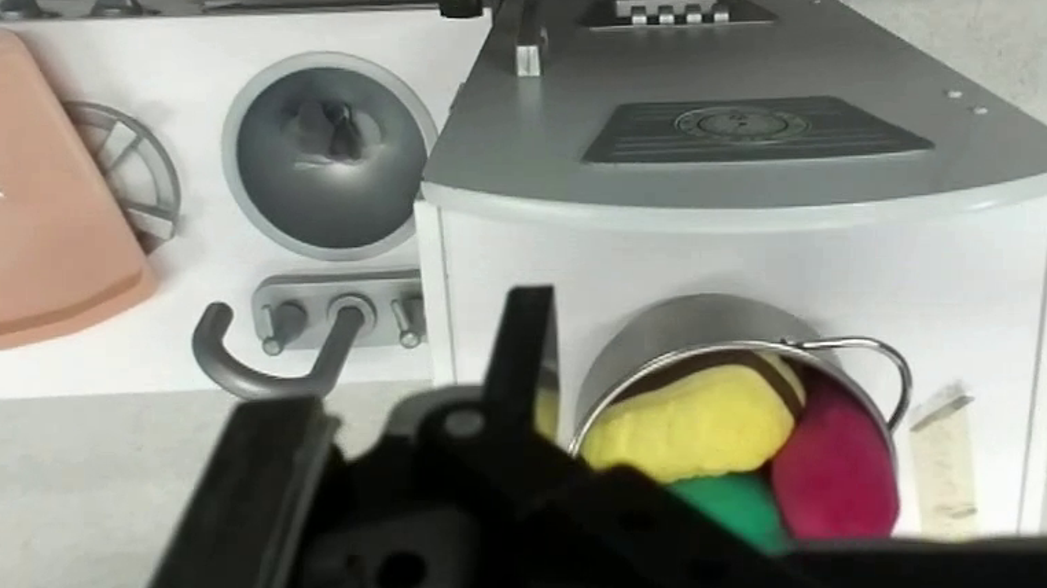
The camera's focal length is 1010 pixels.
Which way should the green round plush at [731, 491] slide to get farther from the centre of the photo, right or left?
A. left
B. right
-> B
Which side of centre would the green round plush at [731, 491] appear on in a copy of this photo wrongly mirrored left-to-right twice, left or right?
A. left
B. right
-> B
